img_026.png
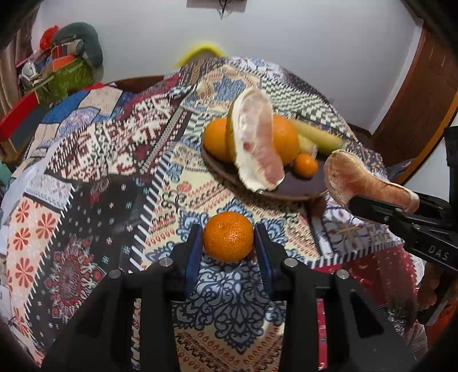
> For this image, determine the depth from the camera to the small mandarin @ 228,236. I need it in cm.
around 10.9 centimetres
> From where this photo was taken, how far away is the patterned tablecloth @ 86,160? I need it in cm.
around 18.8 centimetres
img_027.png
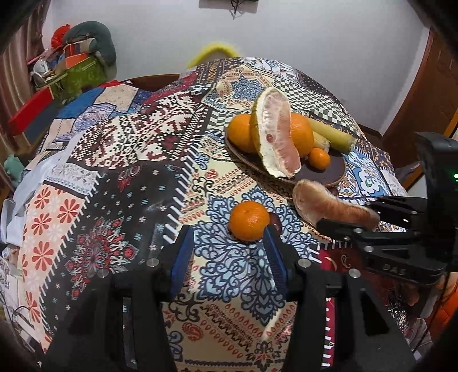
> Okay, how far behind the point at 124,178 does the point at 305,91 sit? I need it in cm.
around 29.0 centimetres
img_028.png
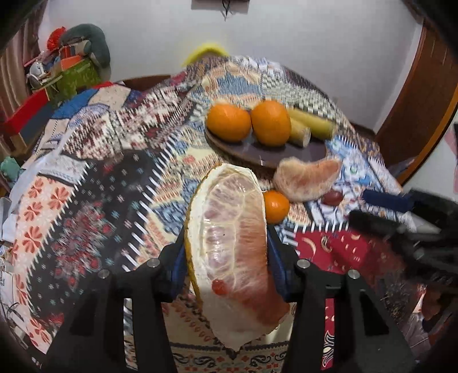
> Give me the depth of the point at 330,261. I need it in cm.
around 14.0 centimetres
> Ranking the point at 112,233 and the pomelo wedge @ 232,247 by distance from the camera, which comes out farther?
the point at 112,233
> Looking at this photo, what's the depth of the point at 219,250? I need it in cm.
around 8.7 centimetres
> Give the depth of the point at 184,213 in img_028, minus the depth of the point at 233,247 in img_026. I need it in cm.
5.4 centimetres
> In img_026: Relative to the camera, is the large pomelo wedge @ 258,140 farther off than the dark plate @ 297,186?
no
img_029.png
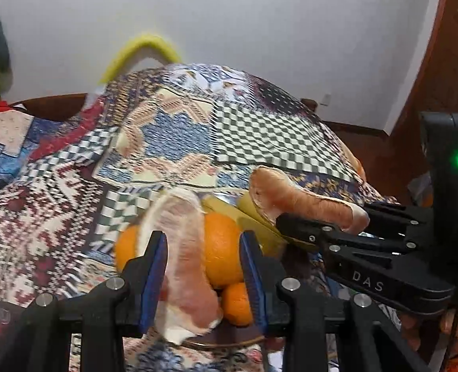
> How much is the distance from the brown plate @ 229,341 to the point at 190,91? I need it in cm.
around 44.5 centimetres
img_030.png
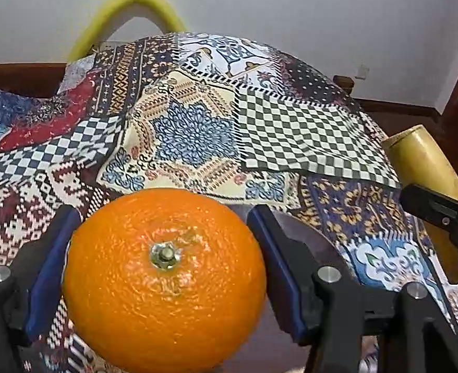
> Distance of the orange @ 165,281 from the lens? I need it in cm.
around 7.7 centimetres
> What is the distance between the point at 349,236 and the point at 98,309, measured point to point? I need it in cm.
around 33.6 centimetres
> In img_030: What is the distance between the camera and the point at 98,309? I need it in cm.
around 7.4 centimetres
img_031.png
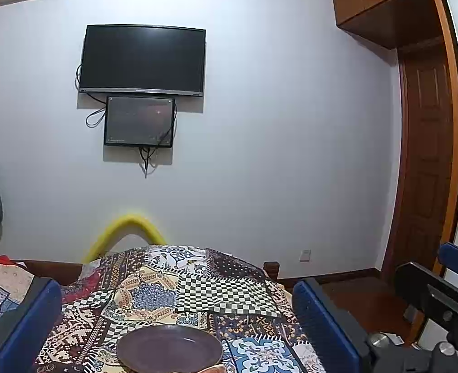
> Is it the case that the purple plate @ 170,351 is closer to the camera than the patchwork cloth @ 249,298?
yes
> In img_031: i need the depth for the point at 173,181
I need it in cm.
around 166.5 centimetres
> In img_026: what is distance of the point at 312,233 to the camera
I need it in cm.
around 17.6 centimetres
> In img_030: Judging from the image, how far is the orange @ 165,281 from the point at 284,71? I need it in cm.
around 58.2 centimetres
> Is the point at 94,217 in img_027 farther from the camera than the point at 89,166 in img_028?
no
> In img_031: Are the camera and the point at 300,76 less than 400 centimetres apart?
yes
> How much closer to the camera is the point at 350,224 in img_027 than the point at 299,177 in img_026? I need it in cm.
9.0 centimetres
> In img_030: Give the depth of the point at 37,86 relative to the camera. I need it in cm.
around 70.6 centimetres
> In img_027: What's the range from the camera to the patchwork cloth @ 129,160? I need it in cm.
around 20.9 centimetres
